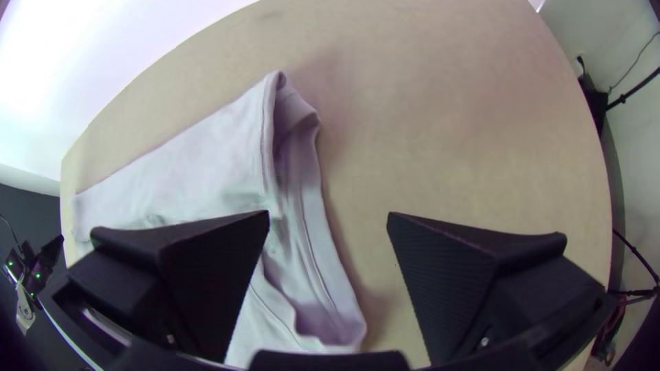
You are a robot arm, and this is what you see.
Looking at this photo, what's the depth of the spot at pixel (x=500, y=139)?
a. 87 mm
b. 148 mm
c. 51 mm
b

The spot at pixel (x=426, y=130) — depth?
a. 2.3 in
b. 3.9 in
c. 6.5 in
c

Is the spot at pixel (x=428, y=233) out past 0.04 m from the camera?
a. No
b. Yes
b

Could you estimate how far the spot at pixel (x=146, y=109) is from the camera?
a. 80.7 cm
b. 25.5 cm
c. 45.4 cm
b

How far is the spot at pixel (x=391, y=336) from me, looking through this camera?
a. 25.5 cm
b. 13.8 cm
b

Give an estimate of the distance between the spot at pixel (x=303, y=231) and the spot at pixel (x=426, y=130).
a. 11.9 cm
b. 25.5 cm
a

